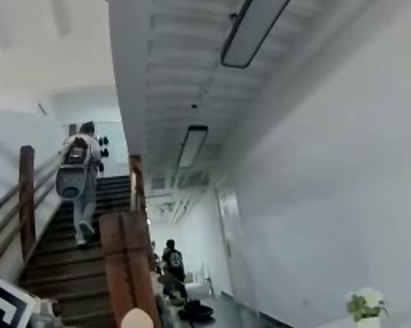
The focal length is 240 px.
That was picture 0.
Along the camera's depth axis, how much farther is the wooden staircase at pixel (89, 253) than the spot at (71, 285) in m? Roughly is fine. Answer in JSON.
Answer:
{"result_m": 0.5}
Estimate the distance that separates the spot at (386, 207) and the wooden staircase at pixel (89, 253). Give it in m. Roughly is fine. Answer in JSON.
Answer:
{"result_m": 2.8}
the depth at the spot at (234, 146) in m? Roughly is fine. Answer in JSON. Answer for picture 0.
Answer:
{"result_m": 3.3}
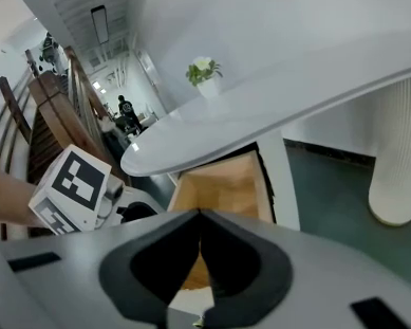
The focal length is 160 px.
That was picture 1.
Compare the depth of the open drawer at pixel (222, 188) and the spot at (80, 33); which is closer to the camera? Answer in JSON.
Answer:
{"result": "open drawer at pixel (222, 188)"}
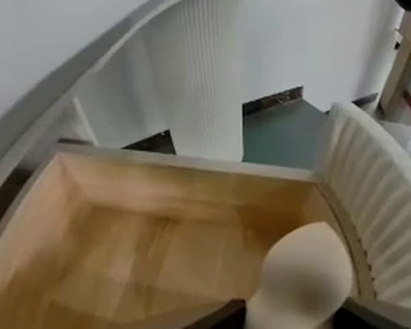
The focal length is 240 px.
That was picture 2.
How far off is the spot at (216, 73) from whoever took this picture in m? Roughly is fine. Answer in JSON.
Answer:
{"result_m": 0.7}
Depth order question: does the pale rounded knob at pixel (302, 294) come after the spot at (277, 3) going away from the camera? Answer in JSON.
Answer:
{"result": false}
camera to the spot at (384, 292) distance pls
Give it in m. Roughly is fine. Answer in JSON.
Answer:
{"result_m": 0.1}
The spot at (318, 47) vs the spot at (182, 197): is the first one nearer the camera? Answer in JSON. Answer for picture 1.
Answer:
{"result": false}
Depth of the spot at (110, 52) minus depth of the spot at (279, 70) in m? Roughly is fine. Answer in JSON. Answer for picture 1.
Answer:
{"result_m": 2.5}
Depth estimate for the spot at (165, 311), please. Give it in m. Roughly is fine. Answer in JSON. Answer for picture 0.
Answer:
{"result_m": 2.1}
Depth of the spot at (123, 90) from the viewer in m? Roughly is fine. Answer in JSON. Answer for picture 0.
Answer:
{"result_m": 2.0}
